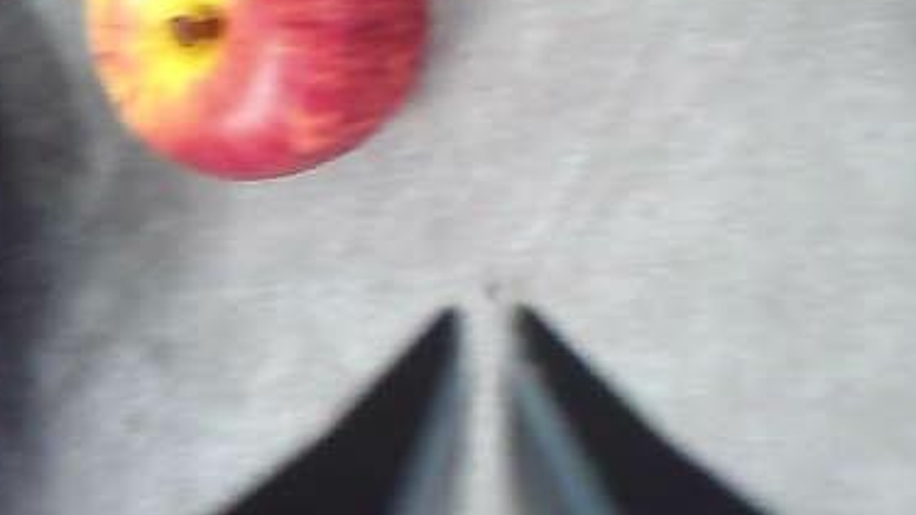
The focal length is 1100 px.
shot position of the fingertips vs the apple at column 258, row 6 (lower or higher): lower
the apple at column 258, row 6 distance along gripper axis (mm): 108
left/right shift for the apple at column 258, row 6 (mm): left 48
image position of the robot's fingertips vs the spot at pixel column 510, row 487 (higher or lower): higher
